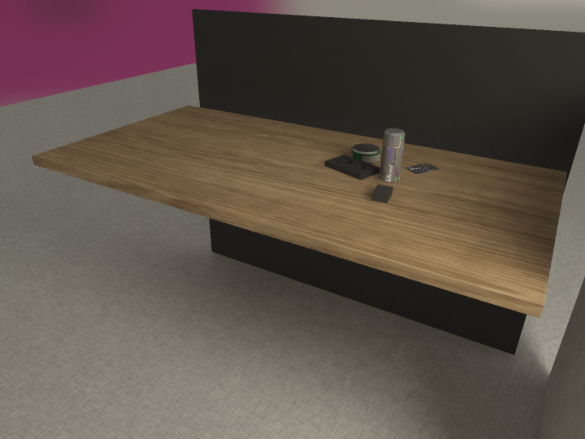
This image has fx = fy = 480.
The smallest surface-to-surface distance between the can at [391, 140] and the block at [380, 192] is 6.2 centimeters.
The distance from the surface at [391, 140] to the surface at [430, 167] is 21.4 centimeters.
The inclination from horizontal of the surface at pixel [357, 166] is 3°.
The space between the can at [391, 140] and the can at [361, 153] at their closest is 9.1 centimeters.
